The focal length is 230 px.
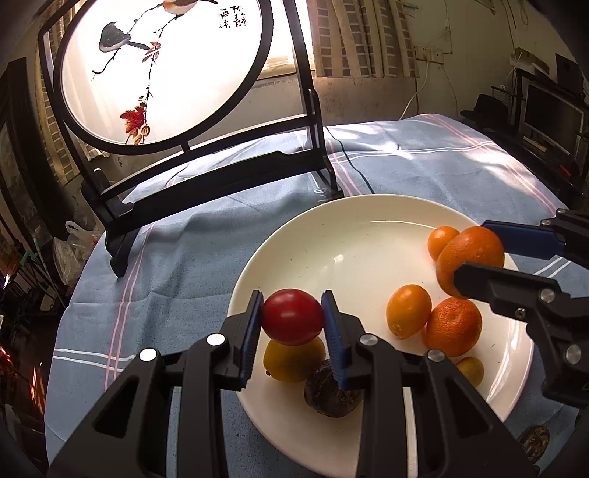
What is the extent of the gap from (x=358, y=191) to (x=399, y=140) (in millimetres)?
214

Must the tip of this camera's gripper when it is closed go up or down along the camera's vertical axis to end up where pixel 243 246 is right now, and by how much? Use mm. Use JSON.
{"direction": "up", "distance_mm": 29}

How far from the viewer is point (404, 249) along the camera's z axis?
0.205 metres

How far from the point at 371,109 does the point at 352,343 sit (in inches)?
42.04

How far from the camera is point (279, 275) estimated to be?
7.92 inches

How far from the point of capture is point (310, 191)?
31.5 centimetres

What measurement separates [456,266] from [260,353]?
5.46 inches

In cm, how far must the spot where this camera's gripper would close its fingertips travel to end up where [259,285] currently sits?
6.3

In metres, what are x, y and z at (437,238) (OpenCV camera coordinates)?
(0.129, -0.003, 0.170)

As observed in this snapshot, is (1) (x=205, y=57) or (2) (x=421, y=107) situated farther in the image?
(2) (x=421, y=107)

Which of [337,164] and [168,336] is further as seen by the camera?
[337,164]

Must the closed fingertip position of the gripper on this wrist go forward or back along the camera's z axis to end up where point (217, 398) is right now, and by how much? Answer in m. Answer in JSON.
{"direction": "back", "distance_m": 0.077}

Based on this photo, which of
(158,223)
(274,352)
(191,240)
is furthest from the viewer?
(158,223)

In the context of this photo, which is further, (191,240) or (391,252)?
(191,240)

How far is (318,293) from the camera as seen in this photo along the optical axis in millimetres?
191

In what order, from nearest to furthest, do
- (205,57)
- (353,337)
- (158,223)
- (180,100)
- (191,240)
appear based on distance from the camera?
1. (353,337)
2. (205,57)
3. (180,100)
4. (191,240)
5. (158,223)

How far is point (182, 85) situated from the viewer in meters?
0.200

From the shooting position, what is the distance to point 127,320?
205 mm

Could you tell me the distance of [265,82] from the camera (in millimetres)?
752

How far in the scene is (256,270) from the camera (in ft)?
0.629

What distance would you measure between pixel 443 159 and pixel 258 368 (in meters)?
0.424

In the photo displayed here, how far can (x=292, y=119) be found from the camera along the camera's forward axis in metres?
0.256

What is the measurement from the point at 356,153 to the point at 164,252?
13.99 inches

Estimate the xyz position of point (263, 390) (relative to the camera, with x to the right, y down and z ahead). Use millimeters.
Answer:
(-18, 99, 126)

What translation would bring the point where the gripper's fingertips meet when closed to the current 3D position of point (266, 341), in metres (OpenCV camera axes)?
(-0.018, 0.041, 0.028)

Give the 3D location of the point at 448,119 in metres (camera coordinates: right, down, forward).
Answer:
(0.429, -0.335, 0.440)

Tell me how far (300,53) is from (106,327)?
0.412 m
